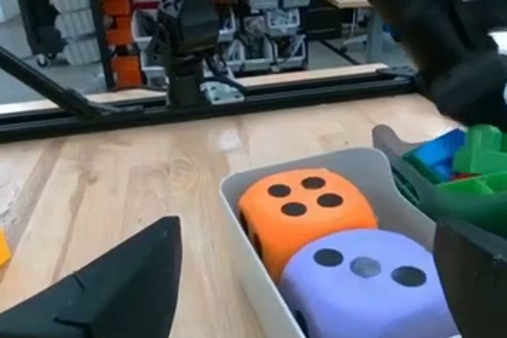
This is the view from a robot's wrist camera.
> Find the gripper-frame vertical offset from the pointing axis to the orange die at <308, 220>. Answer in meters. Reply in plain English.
Shift 0.083 m down.
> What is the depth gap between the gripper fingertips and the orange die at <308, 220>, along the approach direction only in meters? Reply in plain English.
That'd be 0.163 m.
